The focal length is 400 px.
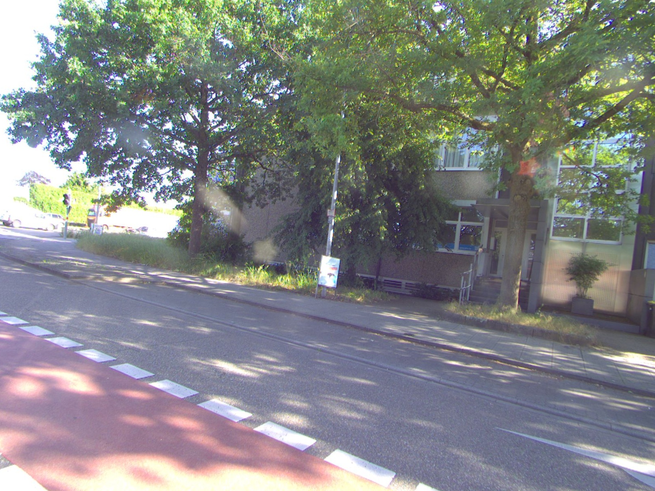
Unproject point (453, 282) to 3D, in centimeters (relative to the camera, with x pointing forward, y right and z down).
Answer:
(1906, 587, 165)

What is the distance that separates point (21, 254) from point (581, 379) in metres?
17.7

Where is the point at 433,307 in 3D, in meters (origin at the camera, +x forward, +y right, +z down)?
(13.83, 3.60, 2.02)

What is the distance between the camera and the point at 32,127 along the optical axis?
44.0 ft

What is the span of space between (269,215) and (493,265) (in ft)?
41.7

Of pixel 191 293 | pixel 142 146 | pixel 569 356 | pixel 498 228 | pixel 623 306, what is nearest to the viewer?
pixel 569 356

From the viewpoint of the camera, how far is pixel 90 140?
1397 centimetres

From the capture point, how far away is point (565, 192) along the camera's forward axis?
14.3m

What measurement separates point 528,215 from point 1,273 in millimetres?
13875

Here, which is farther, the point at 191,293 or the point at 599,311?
the point at 599,311

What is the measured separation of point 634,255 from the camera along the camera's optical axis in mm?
16033

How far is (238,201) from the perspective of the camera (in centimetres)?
2276

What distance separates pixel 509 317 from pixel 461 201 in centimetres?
984

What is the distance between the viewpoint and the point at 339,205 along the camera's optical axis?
13.7 metres

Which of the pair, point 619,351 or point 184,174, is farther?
point 184,174

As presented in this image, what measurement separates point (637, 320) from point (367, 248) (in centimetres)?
908

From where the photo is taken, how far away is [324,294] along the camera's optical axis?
39.6 ft

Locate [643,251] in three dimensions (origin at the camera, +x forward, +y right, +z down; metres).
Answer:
(16.20, 12.27, 0.21)

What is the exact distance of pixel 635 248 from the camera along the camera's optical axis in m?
16.1

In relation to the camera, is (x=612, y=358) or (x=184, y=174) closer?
(x=612, y=358)

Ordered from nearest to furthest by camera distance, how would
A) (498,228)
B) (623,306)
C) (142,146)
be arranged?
(142,146), (623,306), (498,228)

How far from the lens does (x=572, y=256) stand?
1484 cm

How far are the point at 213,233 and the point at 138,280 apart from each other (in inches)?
254
